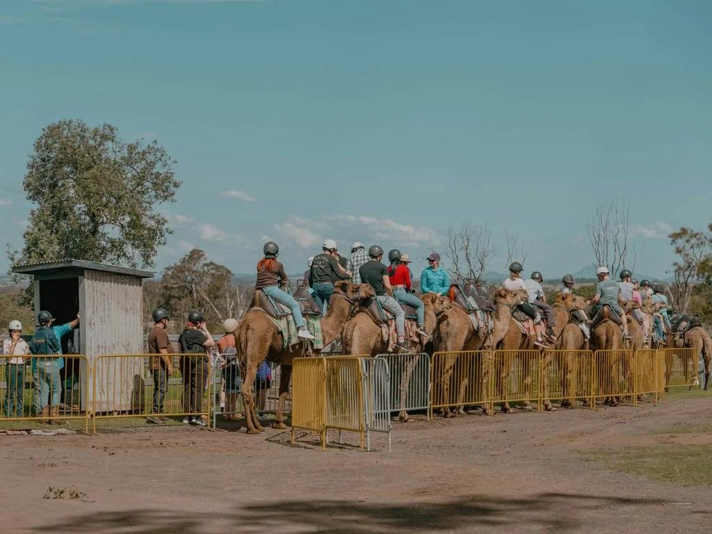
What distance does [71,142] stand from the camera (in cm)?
5169

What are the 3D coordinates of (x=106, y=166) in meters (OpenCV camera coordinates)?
(-13.09, -5.26, 51.56)

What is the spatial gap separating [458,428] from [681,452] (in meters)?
4.86

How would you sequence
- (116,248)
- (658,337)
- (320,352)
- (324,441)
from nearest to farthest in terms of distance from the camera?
(324,441) < (320,352) < (658,337) < (116,248)

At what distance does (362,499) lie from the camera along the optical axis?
10.4 metres

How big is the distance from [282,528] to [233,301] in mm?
70245

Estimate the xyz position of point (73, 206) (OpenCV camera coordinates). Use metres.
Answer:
(-14.56, -3.10, 50.72)

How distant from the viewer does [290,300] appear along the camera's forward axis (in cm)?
1766

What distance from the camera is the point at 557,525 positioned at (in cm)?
889

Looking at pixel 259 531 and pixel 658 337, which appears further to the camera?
pixel 658 337

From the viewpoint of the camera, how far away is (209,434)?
17422 mm

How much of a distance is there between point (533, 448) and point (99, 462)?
256 inches

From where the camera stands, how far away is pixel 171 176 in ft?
174

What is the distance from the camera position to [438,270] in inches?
883

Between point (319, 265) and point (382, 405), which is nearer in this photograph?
point (382, 405)

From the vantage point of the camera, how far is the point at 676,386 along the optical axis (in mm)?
30750

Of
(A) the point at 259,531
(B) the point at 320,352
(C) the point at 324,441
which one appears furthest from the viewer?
(B) the point at 320,352

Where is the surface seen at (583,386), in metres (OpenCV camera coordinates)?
(5.39, 2.83, 23.38)

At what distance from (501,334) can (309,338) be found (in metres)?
5.94

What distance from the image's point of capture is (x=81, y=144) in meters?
51.8

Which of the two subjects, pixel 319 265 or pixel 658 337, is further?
pixel 658 337

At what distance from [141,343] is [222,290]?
183 feet

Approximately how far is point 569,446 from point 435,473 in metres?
4.02
